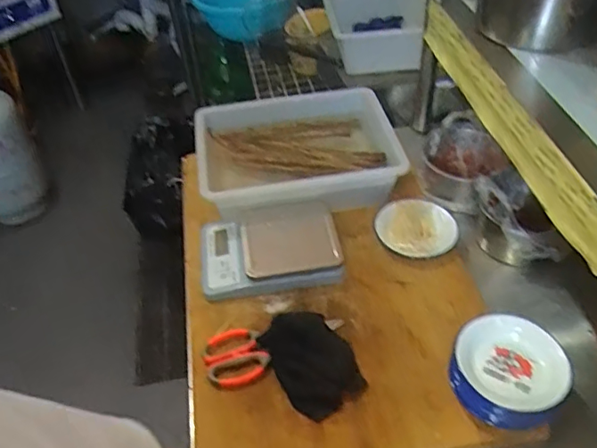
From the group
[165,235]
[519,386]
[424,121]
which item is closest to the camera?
[519,386]

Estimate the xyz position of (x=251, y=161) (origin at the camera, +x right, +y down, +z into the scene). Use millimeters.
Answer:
(-88, -116, 1002)

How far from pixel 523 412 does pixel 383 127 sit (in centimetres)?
58.7

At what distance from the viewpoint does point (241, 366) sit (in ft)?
2.435

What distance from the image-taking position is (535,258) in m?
0.866

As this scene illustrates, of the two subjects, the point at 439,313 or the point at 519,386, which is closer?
the point at 519,386

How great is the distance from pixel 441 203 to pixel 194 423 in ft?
1.888

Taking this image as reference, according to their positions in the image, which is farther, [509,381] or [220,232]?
[220,232]

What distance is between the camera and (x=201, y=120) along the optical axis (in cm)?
103.6

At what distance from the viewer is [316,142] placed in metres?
1.022

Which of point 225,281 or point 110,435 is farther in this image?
point 225,281

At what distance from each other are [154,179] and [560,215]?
45.61 inches

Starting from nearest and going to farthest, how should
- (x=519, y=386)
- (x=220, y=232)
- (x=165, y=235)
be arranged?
(x=519, y=386), (x=220, y=232), (x=165, y=235)

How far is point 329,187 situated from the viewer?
36.24 inches

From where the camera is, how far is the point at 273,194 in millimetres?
897

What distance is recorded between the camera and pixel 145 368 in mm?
1736

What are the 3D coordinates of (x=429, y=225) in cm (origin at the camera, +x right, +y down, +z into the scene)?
(23.0, 0.2, 93.6)

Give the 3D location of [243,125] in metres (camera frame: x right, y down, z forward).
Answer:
(-0.109, -0.196, 1.067)

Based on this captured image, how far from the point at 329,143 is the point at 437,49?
275 mm

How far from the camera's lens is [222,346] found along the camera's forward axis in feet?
2.489

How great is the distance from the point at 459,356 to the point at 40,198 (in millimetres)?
1726

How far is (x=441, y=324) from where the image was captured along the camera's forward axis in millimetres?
782

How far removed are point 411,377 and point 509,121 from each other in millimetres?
376
